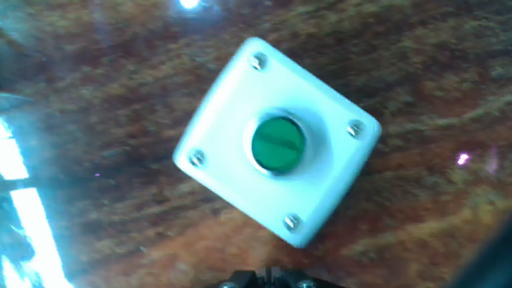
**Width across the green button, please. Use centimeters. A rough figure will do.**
Approximately 2 centimetres.

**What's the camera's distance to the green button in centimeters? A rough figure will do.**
Approximately 17 centimetres.

